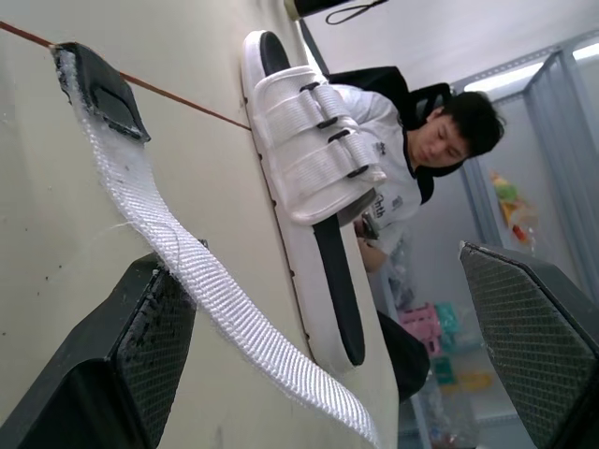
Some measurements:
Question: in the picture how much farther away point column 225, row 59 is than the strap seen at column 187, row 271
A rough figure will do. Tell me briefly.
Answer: Just about 184 millimetres.

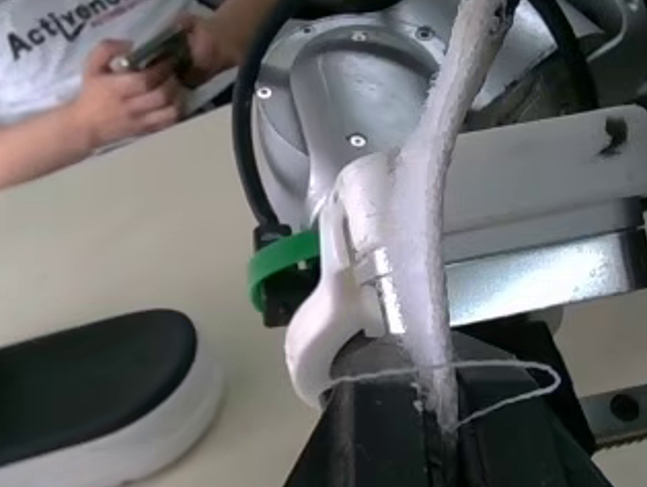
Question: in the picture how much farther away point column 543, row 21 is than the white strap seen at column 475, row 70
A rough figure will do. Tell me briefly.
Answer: Just about 108 millimetres.

